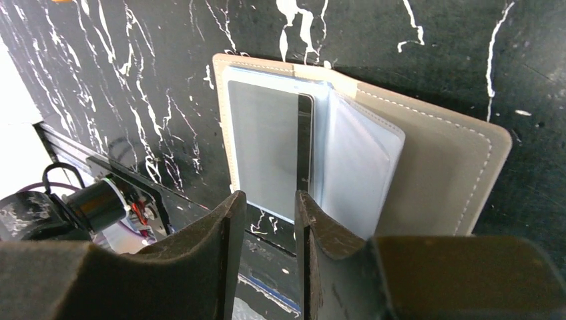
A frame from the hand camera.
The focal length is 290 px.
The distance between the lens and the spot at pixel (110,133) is 13.9 in.
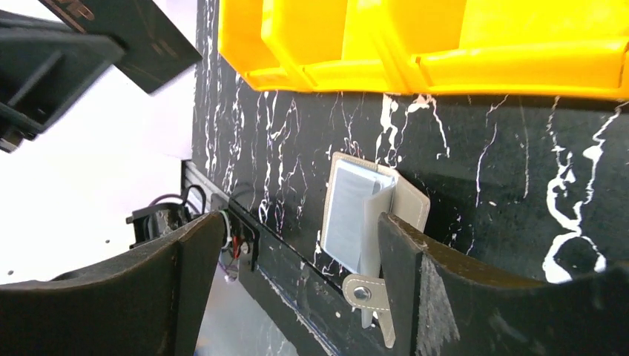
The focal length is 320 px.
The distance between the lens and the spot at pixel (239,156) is 20.6 in.
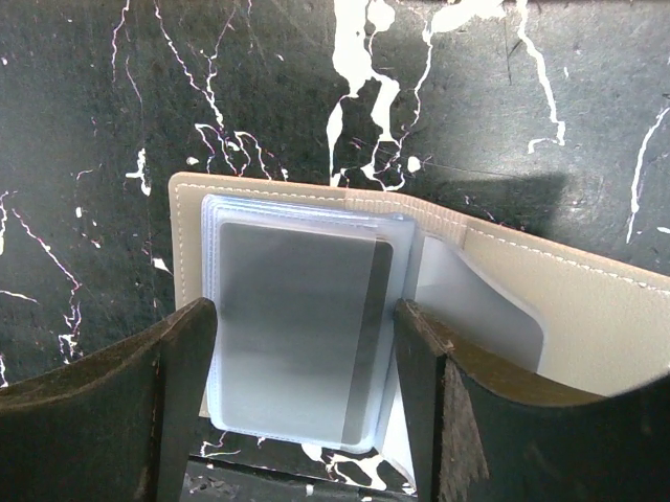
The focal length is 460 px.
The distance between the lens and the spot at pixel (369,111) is 5.4 in.
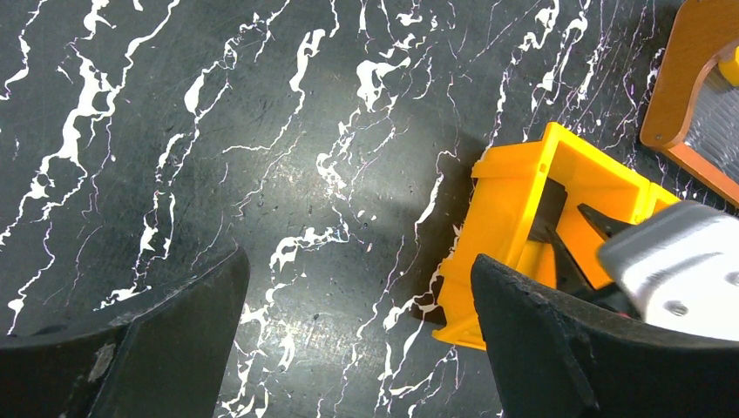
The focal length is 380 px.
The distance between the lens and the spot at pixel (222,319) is 4.8 in.
